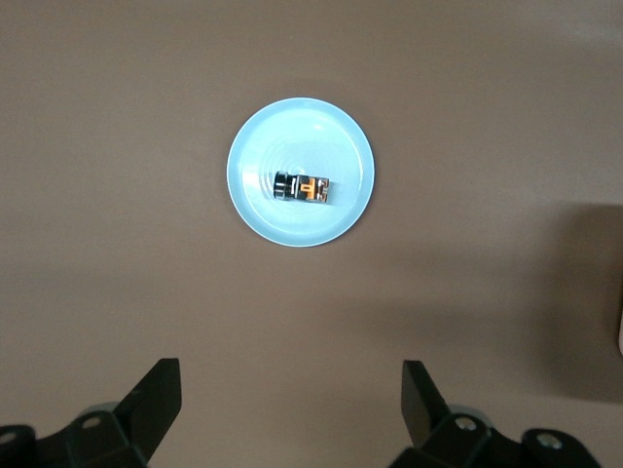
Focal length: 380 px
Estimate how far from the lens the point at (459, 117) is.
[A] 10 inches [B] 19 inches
B
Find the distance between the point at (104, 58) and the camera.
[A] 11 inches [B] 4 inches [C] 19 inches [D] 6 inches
C
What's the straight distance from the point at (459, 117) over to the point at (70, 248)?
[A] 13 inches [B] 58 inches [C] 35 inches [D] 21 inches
D
